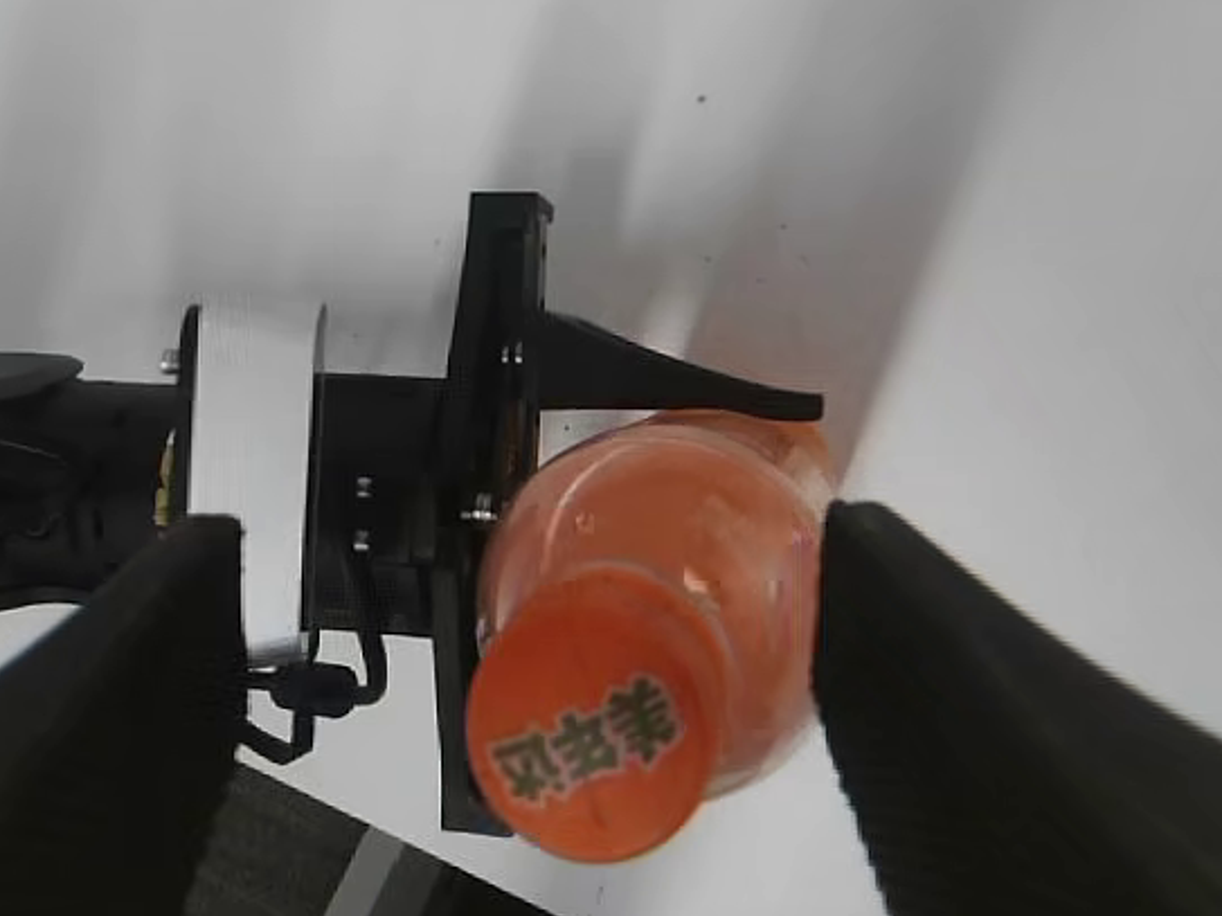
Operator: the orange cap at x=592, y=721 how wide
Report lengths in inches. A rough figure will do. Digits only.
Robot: 1
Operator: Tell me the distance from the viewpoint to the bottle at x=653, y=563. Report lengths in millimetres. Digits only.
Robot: 149
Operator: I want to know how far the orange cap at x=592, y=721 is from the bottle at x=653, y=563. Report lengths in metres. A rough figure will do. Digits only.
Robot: 0.03
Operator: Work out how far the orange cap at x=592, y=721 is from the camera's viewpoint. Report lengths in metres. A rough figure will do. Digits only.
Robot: 0.13
